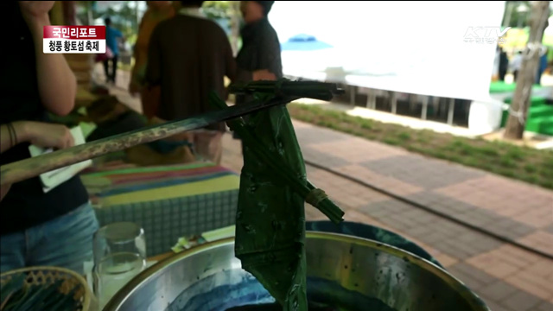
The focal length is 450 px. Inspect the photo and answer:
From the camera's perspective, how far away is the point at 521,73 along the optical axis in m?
6.12

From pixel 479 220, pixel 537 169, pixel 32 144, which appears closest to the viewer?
pixel 32 144

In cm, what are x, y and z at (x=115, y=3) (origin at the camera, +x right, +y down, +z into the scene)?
(-209, -198, 581)

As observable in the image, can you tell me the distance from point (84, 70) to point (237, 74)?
86.3 inches

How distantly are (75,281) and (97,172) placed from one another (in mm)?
1566

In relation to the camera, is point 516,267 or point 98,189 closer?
point 98,189

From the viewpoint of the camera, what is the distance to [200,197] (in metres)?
2.05

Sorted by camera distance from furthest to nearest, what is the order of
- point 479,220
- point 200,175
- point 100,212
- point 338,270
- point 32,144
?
point 479,220 > point 200,175 > point 100,212 > point 32,144 > point 338,270

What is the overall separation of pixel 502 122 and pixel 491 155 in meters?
1.87

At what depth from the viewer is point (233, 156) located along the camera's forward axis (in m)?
4.80

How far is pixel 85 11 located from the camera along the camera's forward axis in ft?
18.9

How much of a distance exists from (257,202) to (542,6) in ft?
20.8

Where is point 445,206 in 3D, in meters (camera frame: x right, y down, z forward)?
(1.44, 0.44, 3.83)

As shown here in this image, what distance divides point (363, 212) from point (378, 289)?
298cm

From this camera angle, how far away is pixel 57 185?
4.08 feet

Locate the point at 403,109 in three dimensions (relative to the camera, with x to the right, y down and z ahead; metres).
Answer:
(2.40, -0.87, 8.48)

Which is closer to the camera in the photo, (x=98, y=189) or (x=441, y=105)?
(x=98, y=189)

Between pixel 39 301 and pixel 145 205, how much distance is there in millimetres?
950

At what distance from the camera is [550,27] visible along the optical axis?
85.4 inches

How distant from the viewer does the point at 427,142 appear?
605 cm

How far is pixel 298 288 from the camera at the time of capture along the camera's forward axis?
1.85 feet

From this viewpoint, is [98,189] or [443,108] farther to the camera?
[443,108]

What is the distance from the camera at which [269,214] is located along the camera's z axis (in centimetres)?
62
